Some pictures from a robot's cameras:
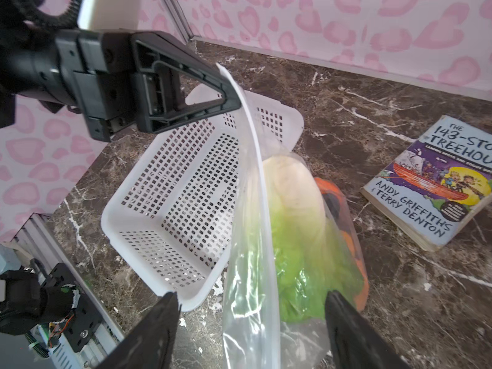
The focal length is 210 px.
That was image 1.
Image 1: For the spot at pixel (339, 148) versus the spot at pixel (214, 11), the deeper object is the spot at pixel (214, 11).
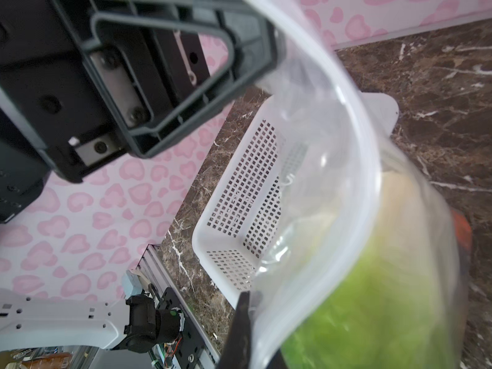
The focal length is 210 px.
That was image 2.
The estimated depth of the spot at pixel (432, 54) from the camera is 367 mm.
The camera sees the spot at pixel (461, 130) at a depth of 297 mm.
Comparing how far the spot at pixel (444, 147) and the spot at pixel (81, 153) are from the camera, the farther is the spot at pixel (444, 147).
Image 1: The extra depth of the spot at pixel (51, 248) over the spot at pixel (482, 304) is 268 mm.
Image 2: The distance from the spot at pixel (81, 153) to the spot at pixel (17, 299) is 356 mm.
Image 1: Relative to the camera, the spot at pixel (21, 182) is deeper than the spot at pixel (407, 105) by 162 mm.
